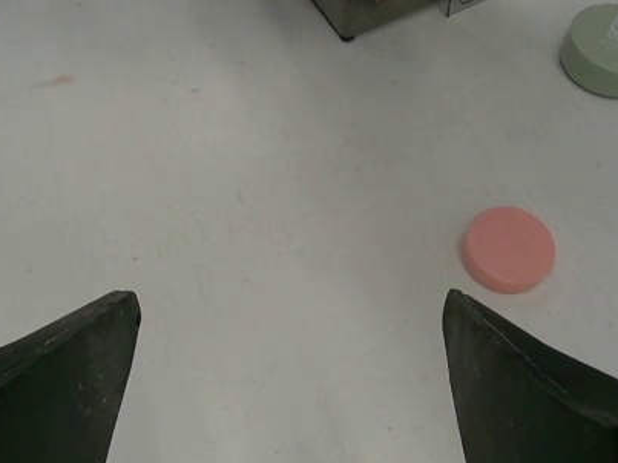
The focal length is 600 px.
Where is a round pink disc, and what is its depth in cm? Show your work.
Location: (509, 249)
Edge pixels: (463, 250), (554, 250)
Span in the image = 554 − 463 = 91 px
Actual span ≈ 5.5 cm
Distance = focal length × actual span ÷ span in the image = 600 × 5.5 ÷ 91 = 36.3 cm
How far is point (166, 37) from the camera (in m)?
0.478
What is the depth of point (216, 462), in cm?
32.0
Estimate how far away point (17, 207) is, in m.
0.398
